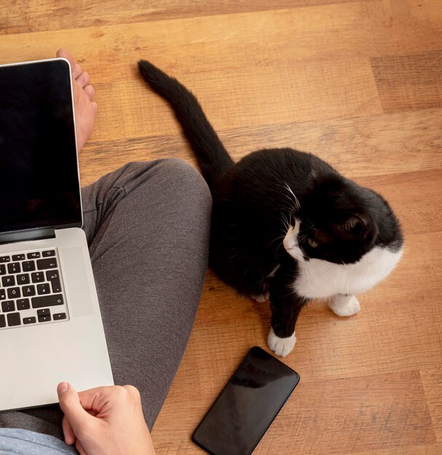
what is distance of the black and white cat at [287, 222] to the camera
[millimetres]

The depth is 1238mm.

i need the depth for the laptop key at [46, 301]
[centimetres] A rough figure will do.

Maybe 110cm.

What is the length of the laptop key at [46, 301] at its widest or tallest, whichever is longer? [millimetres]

Maybe 40mm.

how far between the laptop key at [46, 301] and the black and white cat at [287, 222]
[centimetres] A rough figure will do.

Approximately 37cm.

